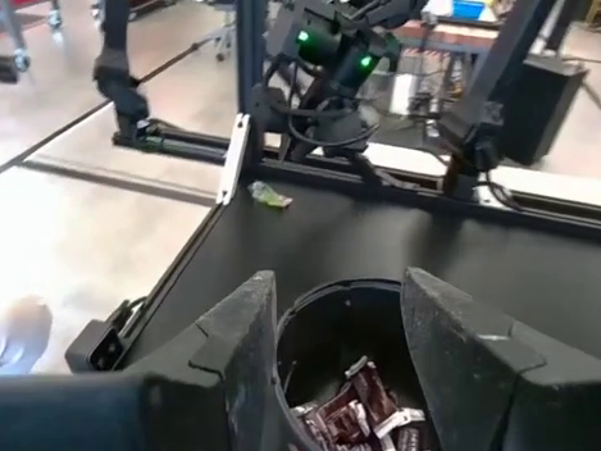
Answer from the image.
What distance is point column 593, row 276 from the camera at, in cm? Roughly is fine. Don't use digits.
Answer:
fifty-nine centimetres
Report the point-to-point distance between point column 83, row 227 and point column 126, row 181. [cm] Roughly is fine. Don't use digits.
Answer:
thirty-nine centimetres
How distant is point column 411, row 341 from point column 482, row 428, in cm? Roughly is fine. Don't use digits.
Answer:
three centimetres
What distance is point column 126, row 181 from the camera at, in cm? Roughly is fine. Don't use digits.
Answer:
two hundred fourteen centimetres
